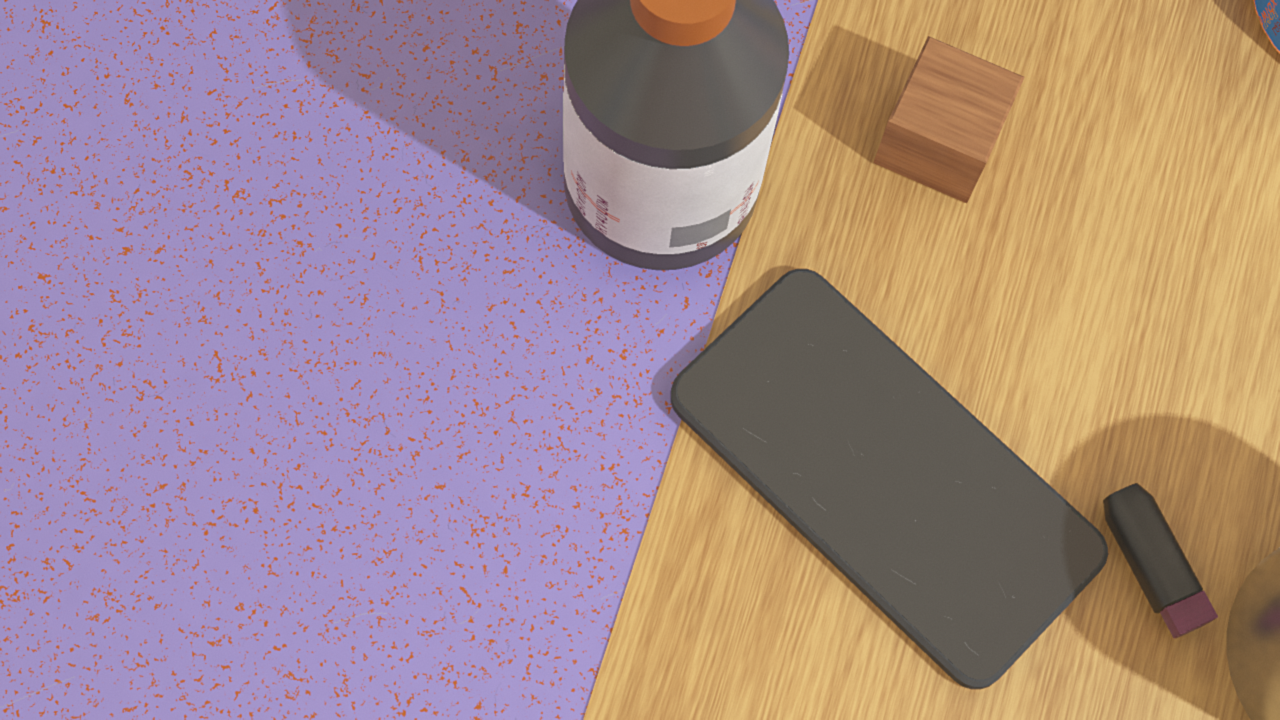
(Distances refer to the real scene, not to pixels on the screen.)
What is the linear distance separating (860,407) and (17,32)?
1.050 feet

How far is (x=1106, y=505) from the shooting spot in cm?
64.4

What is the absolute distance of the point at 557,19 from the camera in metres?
0.70

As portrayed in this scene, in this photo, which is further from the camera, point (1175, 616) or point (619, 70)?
point (1175, 616)

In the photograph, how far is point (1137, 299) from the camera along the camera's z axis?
0.68 metres

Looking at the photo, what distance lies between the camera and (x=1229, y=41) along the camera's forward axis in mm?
711

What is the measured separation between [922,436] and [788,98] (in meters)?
0.13

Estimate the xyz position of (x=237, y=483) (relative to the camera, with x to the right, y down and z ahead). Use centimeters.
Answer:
(-13.0, 4.0, 64.5)

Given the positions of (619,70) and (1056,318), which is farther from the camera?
(1056,318)

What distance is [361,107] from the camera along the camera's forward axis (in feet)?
2.27

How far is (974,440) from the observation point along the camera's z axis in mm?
650

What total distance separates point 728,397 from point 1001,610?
111 millimetres

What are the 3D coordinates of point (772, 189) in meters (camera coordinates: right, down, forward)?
(0.046, -0.059, 0.686)

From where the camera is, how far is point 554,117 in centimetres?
69.2

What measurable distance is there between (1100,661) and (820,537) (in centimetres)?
9.8

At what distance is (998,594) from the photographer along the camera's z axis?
24.94 inches

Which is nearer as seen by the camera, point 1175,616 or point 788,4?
point 1175,616
